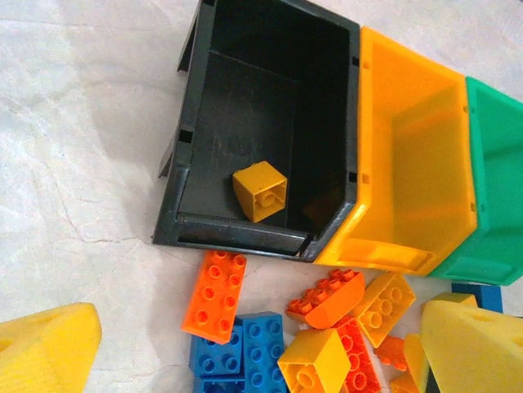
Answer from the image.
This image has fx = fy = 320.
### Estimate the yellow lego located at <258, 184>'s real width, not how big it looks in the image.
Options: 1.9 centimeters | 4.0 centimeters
4.0 centimeters

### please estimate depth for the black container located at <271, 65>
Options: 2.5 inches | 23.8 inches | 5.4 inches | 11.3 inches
11.3 inches

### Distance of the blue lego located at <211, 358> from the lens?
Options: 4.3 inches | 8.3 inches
8.3 inches

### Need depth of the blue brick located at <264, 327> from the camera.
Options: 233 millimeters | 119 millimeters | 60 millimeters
233 millimeters

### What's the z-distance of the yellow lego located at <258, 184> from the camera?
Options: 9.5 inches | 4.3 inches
9.5 inches

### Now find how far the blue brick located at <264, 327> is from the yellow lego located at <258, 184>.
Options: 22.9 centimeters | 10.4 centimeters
10.4 centimeters

